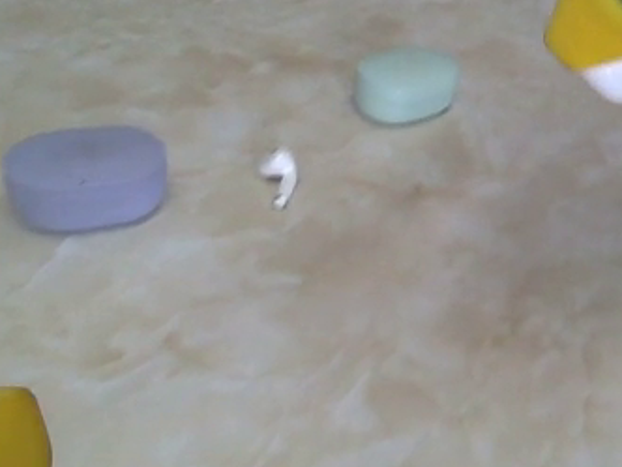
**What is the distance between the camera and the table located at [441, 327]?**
27.8 centimeters

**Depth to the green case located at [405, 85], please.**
37.1 centimeters

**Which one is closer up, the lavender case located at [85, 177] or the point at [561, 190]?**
the lavender case located at [85, 177]

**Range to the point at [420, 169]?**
35.4 centimeters

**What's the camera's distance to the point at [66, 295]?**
27.9 centimeters

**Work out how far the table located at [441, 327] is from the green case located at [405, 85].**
14.5 centimeters

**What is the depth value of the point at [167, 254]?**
29.8 centimeters

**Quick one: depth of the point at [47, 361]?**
25.6 centimeters

